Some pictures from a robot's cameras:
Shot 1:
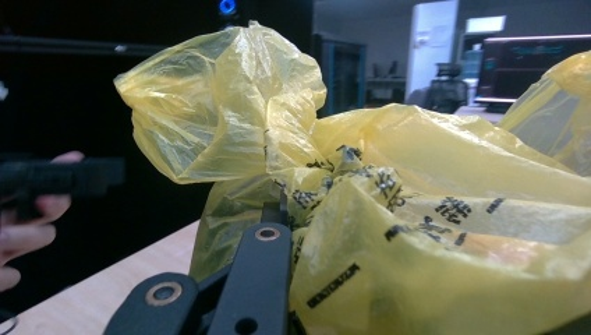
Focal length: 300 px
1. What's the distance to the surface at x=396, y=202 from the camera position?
Approximately 9.7 cm.
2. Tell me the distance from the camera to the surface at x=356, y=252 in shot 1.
Its depth is about 7.6 cm.
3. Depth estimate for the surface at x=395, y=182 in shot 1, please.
Looks like 10.2 cm.
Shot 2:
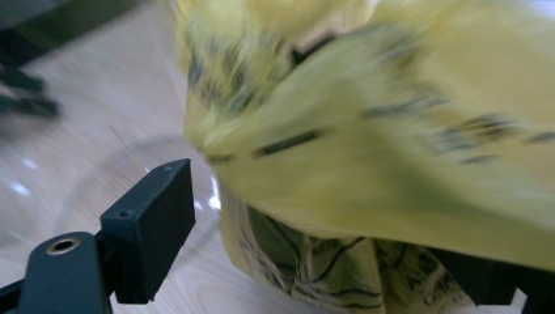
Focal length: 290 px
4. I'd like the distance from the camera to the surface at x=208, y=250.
The surface at x=208, y=250 sits about 19.7 cm away.
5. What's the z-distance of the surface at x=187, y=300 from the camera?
It's roughly 17.7 cm from the lens.
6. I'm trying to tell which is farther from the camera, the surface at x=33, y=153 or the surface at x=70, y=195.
That's the surface at x=33, y=153.
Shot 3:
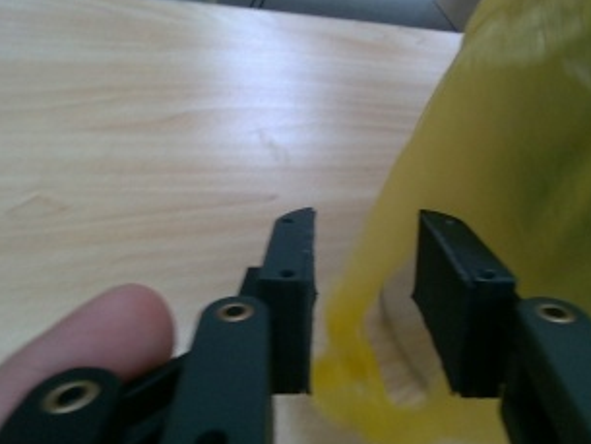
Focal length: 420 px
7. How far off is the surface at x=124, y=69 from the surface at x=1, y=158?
Roughly 8.9 cm.
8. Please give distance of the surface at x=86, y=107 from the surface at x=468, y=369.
It's about 22.5 cm.
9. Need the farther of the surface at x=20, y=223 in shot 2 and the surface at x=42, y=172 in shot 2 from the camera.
Farther: the surface at x=42, y=172 in shot 2
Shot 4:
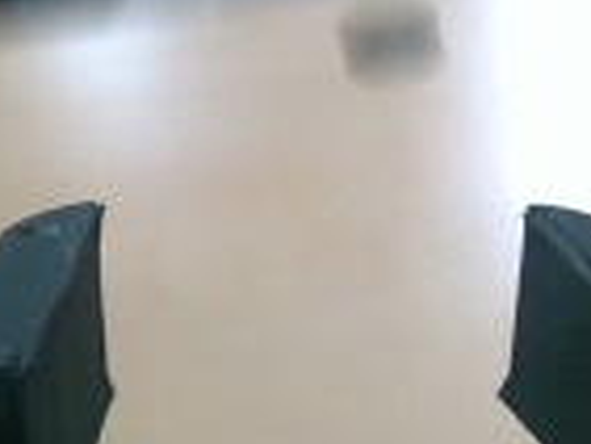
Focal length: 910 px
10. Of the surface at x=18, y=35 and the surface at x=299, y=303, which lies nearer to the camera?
Closer: the surface at x=299, y=303
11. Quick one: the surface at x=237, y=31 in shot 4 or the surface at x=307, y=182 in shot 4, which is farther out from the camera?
I think the surface at x=237, y=31 in shot 4.
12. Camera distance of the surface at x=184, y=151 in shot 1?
The surface at x=184, y=151 in shot 1 sits about 15.3 cm away.
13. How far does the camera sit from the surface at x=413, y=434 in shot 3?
Somewhere near 13.4 cm.
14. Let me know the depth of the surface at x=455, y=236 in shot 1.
That's 8.1 cm.
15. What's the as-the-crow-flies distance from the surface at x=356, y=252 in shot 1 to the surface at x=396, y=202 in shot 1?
It comes to 2.9 cm.
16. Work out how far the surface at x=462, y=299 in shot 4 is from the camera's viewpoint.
Its depth is about 31.1 cm.
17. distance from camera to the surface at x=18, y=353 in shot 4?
7.2 cm or so.
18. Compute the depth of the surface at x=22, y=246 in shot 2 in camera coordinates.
Roughly 22.9 cm from the viewpoint.
